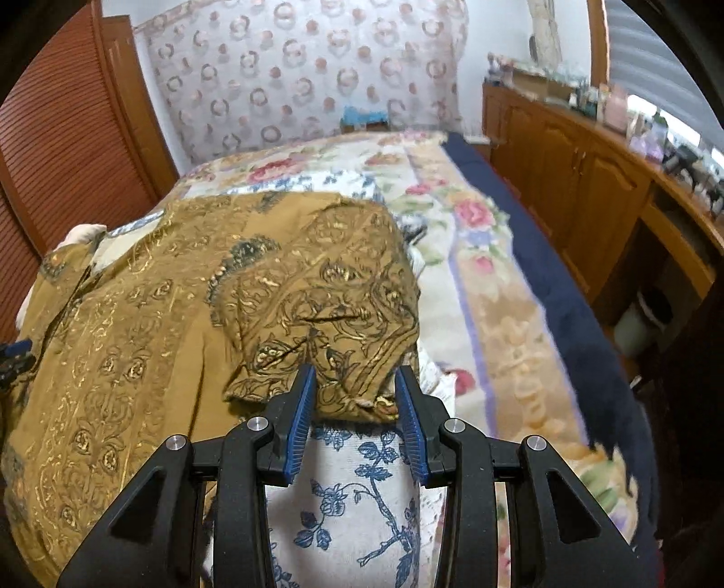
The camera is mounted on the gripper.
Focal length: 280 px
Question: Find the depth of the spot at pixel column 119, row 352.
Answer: Depth: 16.3 cm.

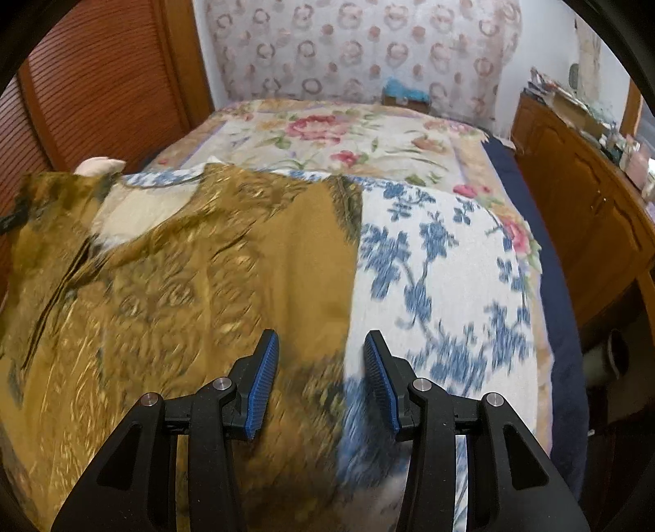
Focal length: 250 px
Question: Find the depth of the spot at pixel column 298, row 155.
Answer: Depth: 75.8 cm.

